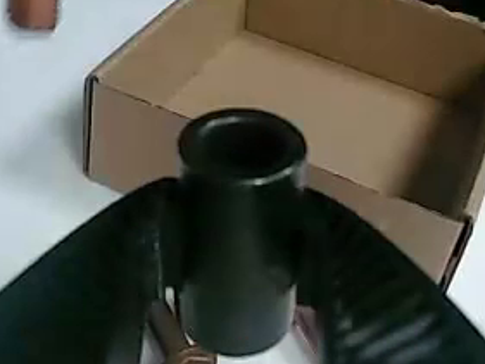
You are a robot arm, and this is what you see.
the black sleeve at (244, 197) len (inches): 2
